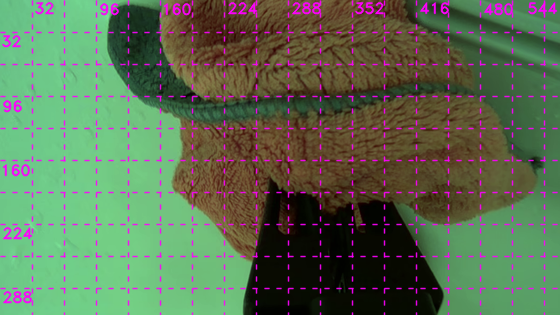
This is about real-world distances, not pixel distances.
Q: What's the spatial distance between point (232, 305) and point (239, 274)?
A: 0.8 in
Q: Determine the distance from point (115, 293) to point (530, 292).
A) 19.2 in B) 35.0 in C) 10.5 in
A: C) 10.5 in
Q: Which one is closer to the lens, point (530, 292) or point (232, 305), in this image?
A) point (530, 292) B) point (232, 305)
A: A) point (530, 292)
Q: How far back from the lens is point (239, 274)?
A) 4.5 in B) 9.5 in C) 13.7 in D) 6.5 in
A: B) 9.5 in
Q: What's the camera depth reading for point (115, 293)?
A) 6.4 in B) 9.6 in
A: B) 9.6 in
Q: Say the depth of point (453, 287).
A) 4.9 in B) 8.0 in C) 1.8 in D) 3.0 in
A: B) 8.0 in
